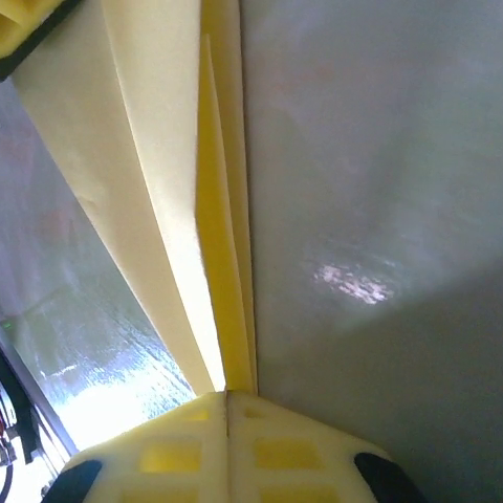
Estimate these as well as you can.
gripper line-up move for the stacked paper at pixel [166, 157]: 0.013 m to the left; 0.054 m up
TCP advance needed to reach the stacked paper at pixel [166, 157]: 0.017 m
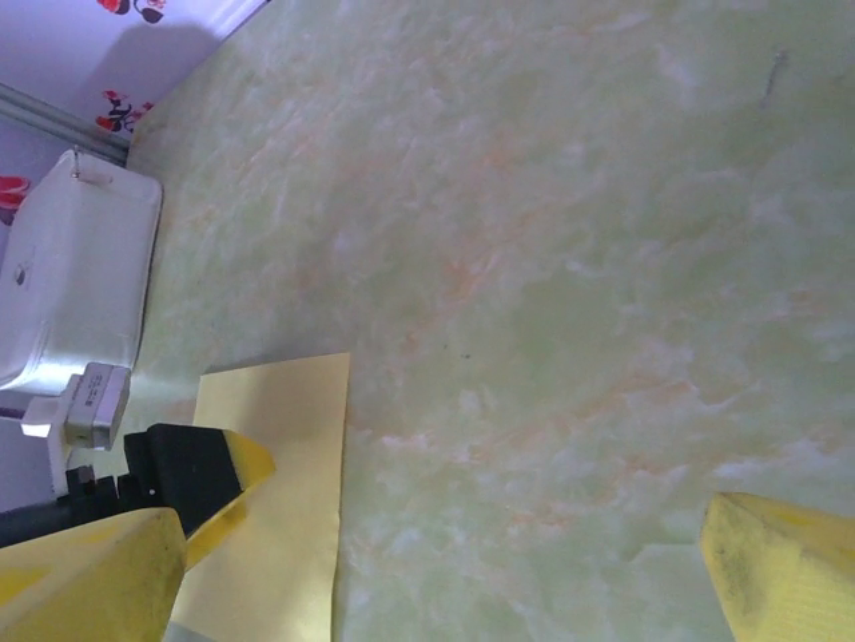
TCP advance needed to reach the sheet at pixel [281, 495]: 0.205 m
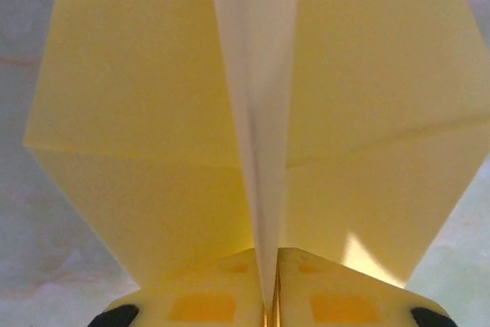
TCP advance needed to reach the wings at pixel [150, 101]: 0.015 m
